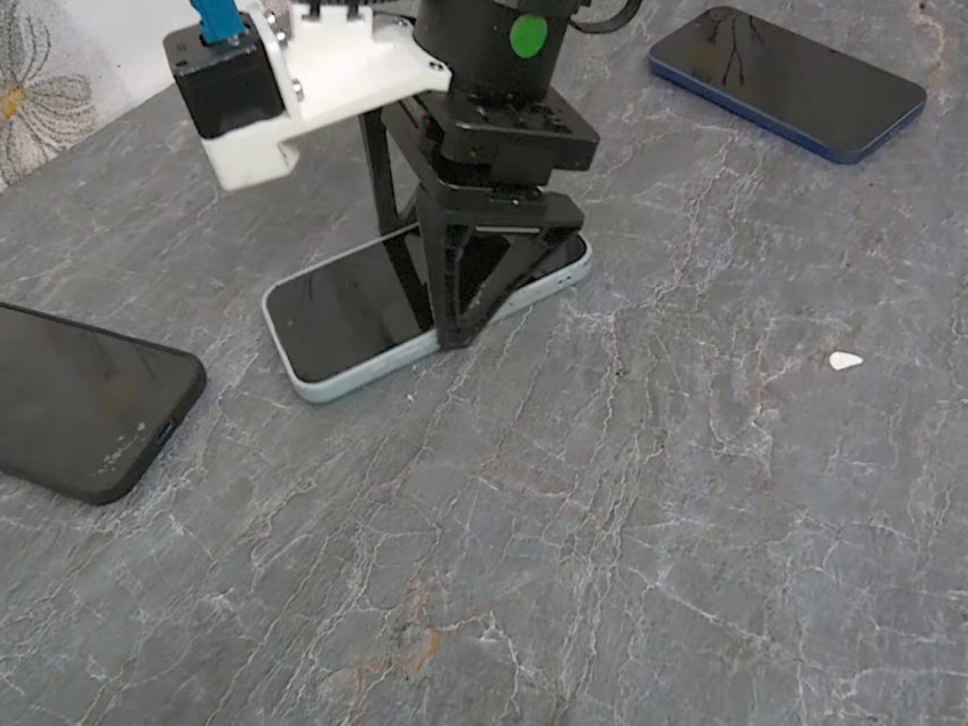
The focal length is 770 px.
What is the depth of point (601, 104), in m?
0.449
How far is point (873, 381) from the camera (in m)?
0.303
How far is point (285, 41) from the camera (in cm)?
27.1
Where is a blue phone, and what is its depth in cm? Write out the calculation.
Position in the image: (785, 82)
Opposite edges: (670, 34), (896, 133)
Apparent span = √((896 - 670)² + (133 - 34)²) = 247 px
Physical span ≈ 14.5 cm
Distance = focal length × physical span / apparent span = 770 × 14.5 / 247 = 45.2 cm
